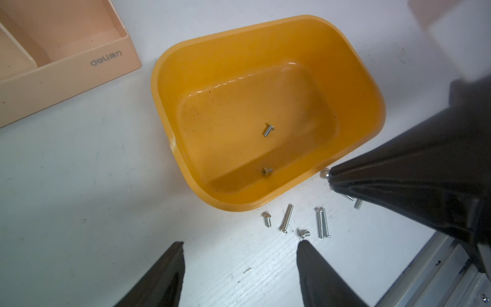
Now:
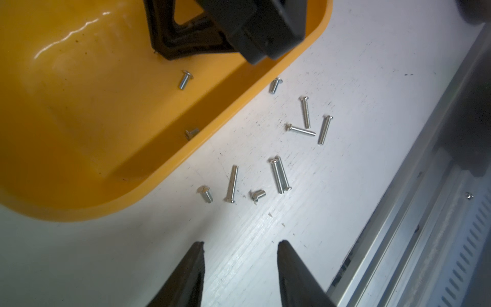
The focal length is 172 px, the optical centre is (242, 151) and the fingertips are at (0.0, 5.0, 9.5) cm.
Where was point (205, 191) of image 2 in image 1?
[267, 217]
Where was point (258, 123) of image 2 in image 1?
[312, 178]
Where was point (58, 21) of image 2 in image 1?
[207, 80]
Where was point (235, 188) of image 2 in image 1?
[288, 222]
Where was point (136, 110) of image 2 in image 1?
[234, 144]
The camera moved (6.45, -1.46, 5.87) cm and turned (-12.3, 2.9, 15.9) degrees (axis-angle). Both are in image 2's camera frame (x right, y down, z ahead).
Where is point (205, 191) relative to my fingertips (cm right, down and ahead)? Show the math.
Same point in image 1: (267, 217)
Lens distortion: small
With the camera's turn undone = (267, 217) rotated by (12.3, -2.9, -15.9) degrees = (268, 170)
Shift in x = 268 − 205 = 63 px
Pixels from centre = 268 − 242 = 26 px
Depth = (focal length × move right − pixels from centre × move ahead) / shift = (172 × 6.45 − 26 × 5.87) / 63 = (1109.4 − 152.62) / 63 = 956.78 / 63 = 15.2 cm
Right of the camera ≈ -3.3 cm
Down from the camera ≈ 3.3 cm
Offset = (right, down, depth) − fingertips = (-3.3, 3.3, 15.2) − (0.0, 5.0, 9.5) = (-3.3, -1.7, 5.7) cm
Between the fingers? no
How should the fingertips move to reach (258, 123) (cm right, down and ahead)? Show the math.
Same point in image 1: (312, 178)
Lens distortion: small
With the camera's turn undone = (312, 178) rotated by (12.3, -2.9, -15.9) degrees = (302, 123)
Shift in x = 302 − 258 = 44 px
Pixels from centre = 302 − 242 = 60 px
Depth = (focal length × move right − pixels from centre × move ahead) / shift = (172 × 6.45 − 60 × 5.87) / 44 = (1109.4 − 352.2) / 44 = 757.2 / 44 = 17.2 cm
Right of the camera ≈ 1.6 cm
Down from the camera ≈ -2.6 cm
Offset = (right, down, depth) − fingertips = (1.6, -2.6, 17.2) − (0.0, 5.0, 9.5) = (1.6, -7.6, 7.7) cm
Between the fingers? no
